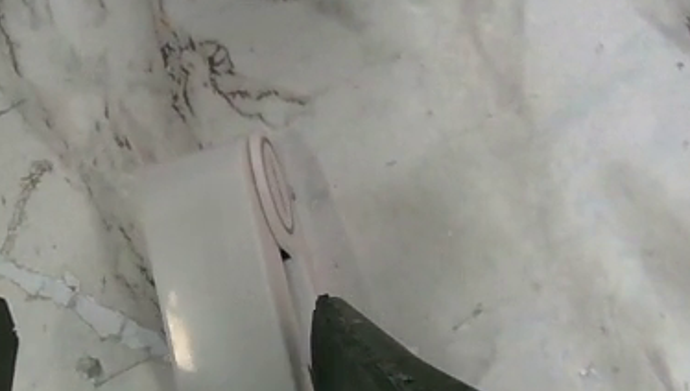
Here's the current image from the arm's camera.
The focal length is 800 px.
Point [534, 249] from point [89, 262], distance (centimetres)? Just the number.
9.9

Depth estimate for point [89, 262], please. (in centimetres) Just the number.
18.4

By what amount is point [410, 345] deeper than point [203, 347] (centimetres)? Just the number.
3.8

how far point [504, 364] from point [410, 345]
(in centimetres) Just the number.
2.0

